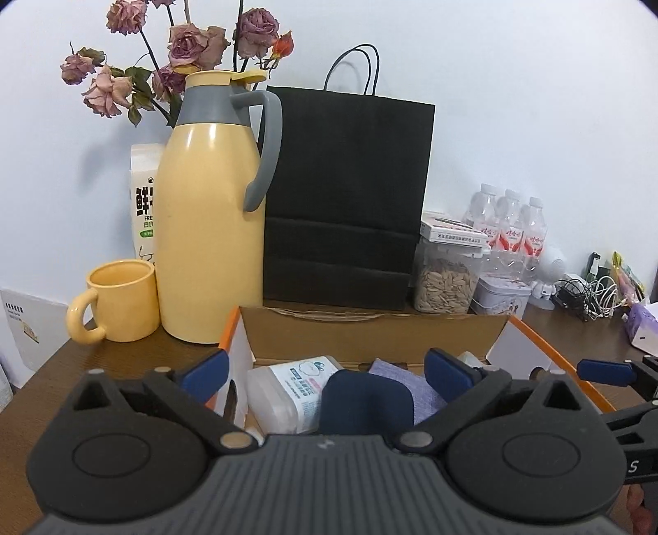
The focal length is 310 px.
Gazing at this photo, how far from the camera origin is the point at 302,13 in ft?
1.353

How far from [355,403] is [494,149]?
21.84 inches

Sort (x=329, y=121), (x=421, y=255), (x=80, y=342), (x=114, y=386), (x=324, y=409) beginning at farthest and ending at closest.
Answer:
(x=421, y=255), (x=329, y=121), (x=80, y=342), (x=324, y=409), (x=114, y=386)

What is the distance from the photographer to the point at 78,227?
1.764 feet

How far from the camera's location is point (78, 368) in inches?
9.79

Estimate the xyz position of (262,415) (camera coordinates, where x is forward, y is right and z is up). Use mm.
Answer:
(221, -51, -110)

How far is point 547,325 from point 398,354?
1.217ft

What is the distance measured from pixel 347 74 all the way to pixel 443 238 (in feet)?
1.094

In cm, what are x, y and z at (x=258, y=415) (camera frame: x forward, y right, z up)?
(22.6, -5.5, -11.3)

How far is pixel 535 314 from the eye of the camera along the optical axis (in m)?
0.519

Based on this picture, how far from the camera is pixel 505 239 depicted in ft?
1.709

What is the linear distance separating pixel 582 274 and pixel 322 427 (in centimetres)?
81.0

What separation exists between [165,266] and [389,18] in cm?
56.8

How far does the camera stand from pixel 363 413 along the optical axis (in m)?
0.193

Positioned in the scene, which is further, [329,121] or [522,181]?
[522,181]

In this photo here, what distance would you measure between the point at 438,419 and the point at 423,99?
1.857 ft

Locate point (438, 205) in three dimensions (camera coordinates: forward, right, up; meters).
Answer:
(0.553, 0.212, 0.133)

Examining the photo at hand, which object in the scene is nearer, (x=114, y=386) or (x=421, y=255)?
(x=114, y=386)

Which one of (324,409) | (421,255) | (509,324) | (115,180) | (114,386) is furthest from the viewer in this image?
(115,180)

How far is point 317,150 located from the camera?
0.419 meters

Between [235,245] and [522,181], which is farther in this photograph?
[522,181]

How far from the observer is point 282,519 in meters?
0.038

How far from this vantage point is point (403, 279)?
471mm
